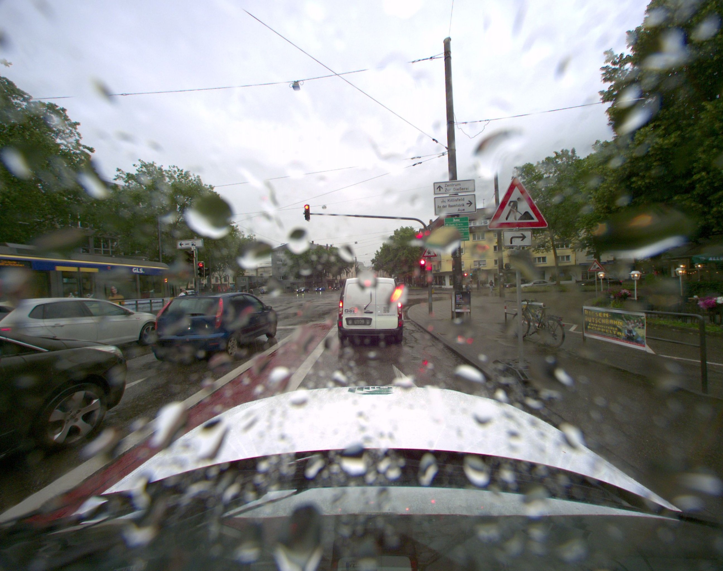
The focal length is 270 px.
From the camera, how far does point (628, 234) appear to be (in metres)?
15.6

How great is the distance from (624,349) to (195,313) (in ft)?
33.2

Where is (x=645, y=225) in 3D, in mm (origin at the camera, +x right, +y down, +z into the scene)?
(15720, -3222, 15261)

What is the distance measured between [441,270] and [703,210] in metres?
11.8

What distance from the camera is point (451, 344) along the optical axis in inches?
258

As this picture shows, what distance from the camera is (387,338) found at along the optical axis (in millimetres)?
6995

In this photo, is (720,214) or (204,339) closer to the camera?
(204,339)

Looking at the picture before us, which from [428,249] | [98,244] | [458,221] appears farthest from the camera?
[98,244]

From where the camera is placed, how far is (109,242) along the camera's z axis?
38.3 meters

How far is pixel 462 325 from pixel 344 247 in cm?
705

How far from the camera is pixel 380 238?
7017mm

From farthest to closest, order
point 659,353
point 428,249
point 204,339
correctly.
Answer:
1. point 428,249
2. point 659,353
3. point 204,339

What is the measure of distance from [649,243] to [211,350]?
21227mm

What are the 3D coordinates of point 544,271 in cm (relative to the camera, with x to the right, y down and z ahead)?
(3433, -232, 5210)

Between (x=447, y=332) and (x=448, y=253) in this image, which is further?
(x=448, y=253)

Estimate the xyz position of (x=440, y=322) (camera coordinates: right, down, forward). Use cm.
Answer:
(304, 156, 1109)

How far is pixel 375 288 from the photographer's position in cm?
701

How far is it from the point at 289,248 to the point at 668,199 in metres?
76.4

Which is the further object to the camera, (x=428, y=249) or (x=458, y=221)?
(x=428, y=249)

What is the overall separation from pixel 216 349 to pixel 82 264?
35.5ft

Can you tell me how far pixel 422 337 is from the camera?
7916mm

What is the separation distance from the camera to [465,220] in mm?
11341

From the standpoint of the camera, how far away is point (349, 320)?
22.3ft
